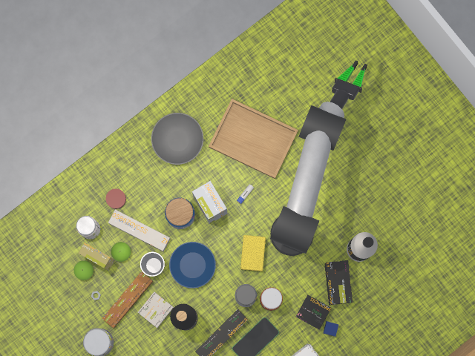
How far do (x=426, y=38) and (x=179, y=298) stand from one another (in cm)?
109.8

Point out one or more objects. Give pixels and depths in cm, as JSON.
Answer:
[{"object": "box", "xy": [96, 256], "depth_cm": 402.1}]

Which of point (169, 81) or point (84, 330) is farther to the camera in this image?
point (169, 81)

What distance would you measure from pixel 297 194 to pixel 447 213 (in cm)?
60.2

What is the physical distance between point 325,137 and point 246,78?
17.48 inches

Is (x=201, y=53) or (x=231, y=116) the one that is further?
(x=201, y=53)

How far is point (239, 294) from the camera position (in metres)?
4.022

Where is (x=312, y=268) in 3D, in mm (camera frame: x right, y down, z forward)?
(231, 276, 4170)

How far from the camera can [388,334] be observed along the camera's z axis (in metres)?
4.146

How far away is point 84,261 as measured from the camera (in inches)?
162.69

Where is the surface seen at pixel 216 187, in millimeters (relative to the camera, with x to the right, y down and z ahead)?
(-65, 29, 4200)

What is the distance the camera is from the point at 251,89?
4.237 m

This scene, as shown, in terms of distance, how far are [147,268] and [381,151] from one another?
0.808 meters

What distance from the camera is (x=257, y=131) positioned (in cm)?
421.8

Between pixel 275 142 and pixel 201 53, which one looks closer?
pixel 275 142

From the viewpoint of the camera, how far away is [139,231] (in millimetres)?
4144

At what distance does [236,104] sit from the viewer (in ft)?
13.871

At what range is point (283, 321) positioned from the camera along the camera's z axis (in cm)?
415.1
